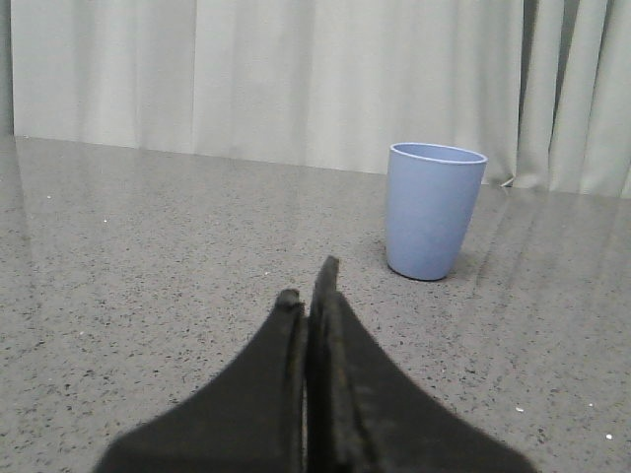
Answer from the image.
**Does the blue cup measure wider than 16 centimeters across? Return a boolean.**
false

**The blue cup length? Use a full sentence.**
The span of the blue cup along its longest direction is 12.3 centimeters.

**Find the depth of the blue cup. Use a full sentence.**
Along the camera's viewing axis, the blue cup is 37.8 centimeters out.

